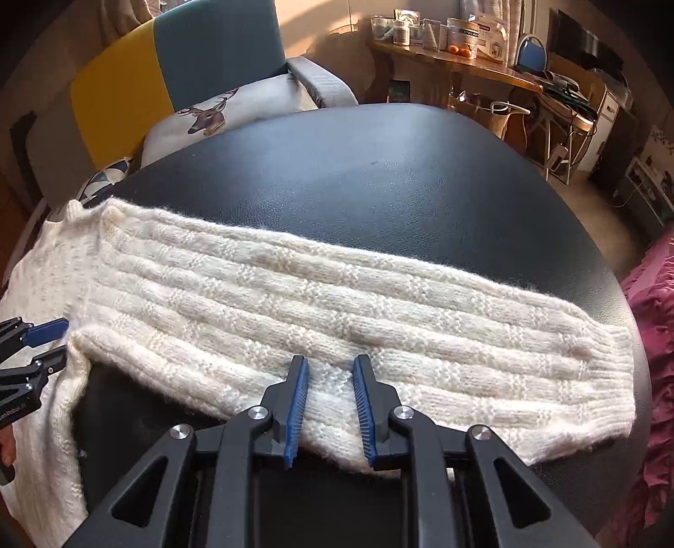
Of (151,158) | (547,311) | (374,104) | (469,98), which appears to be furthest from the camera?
(469,98)

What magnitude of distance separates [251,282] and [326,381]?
77 mm

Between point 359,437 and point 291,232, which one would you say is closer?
point 359,437

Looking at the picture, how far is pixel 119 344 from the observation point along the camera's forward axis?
137 mm

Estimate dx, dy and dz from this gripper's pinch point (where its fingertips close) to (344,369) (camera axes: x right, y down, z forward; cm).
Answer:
(0.6, 0.1, -0.1)

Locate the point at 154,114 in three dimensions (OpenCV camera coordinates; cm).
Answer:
(-56.9, -58.2, 53.3)

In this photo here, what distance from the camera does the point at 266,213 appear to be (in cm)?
19.1

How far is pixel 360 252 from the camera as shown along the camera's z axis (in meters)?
0.163

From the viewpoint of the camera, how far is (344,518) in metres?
0.092

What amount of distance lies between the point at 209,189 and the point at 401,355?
0.223 meters

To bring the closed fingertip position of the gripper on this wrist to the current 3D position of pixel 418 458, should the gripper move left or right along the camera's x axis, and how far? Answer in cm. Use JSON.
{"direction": "right", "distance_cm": 2.3}

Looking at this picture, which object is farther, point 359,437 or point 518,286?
point 518,286

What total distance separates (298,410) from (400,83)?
1.220 meters

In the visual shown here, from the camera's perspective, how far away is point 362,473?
0.338ft

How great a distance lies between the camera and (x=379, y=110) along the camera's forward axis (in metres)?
0.278

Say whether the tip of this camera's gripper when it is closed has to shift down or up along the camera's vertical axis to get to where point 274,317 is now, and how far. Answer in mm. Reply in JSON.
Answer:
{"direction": "up", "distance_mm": 24}

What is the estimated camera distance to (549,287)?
0.141 m

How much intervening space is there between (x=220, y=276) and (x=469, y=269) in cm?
16.6

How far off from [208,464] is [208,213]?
0.198 metres

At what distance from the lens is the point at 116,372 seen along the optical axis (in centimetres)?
13.3

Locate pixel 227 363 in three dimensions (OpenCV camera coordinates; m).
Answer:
(-0.057, 0.038, 0.131)

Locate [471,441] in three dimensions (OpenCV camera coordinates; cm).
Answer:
(4.4, 4.6, 6.4)

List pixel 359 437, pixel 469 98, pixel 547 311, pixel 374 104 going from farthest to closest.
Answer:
pixel 469 98 > pixel 374 104 > pixel 547 311 > pixel 359 437

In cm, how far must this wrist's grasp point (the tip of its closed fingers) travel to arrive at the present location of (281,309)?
4.5

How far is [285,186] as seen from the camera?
20.6 centimetres

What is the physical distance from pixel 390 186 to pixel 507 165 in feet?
0.516
